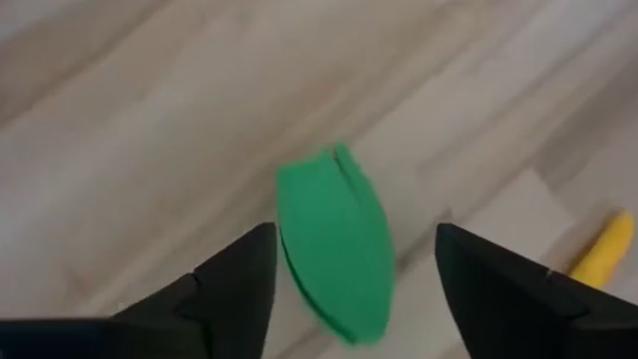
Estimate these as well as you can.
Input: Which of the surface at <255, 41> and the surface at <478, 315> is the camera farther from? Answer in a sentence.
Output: Measured from the camera, the farther of the surface at <255, 41> and the surface at <478, 315> is the surface at <255, 41>.
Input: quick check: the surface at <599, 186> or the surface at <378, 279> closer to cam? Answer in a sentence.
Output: Measured from the camera, the closer of the surface at <599, 186> and the surface at <378, 279> is the surface at <378, 279>.
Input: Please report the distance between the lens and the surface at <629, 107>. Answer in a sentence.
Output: Seen from the camera, the surface at <629, 107> lies at a depth of 22.1 cm.
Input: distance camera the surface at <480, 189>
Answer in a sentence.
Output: The camera sees the surface at <480, 189> at a depth of 20.8 cm.
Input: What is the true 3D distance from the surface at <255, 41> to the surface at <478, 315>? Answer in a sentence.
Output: The estimated distance from the surface at <478, 315> to the surface at <255, 41> is 16.5 cm.
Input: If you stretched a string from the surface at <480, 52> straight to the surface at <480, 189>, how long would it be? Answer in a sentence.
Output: Going straight from the surface at <480, 52> to the surface at <480, 189> covers 7.6 cm.
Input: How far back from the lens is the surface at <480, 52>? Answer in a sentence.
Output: The camera is separated from the surface at <480, 52> by 21.1 cm.
